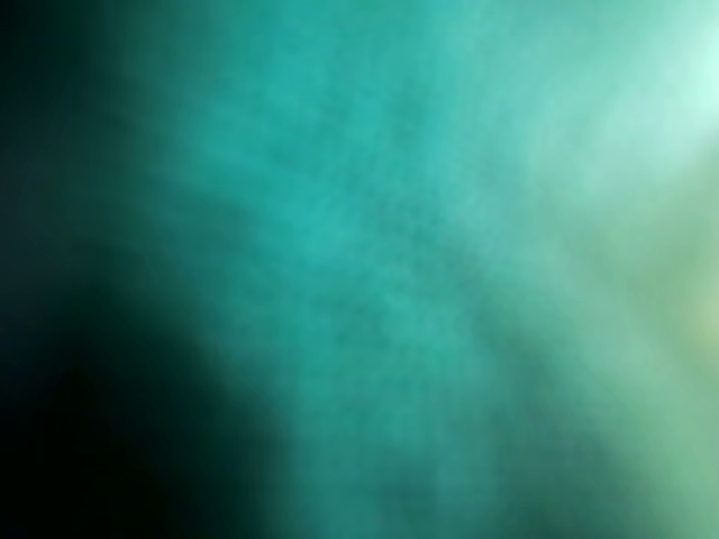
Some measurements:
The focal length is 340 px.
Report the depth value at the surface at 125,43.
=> 0.031 m
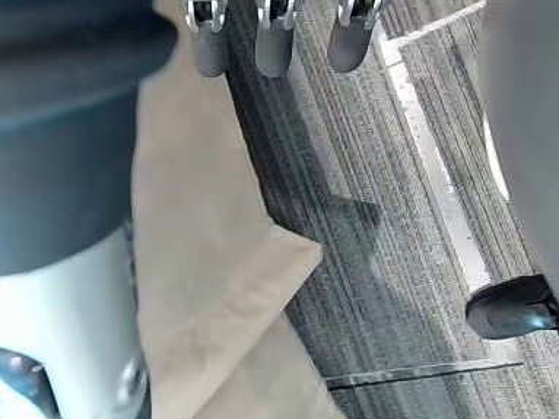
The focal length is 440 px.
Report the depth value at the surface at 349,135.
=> 0.637 m
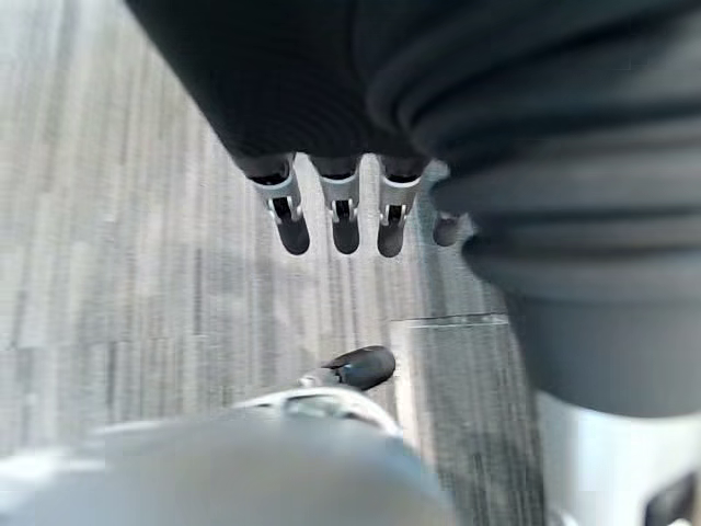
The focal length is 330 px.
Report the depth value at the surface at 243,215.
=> 0.595 m
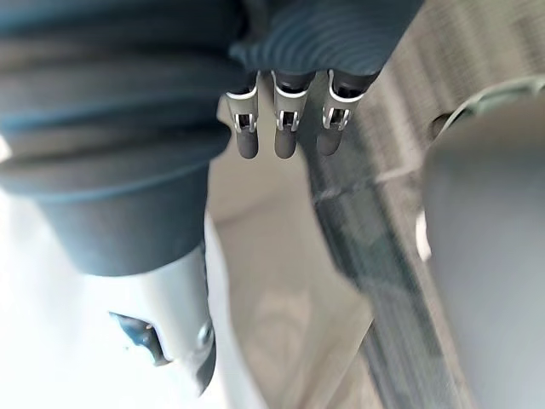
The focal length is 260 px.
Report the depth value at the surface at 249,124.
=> 0.143 m
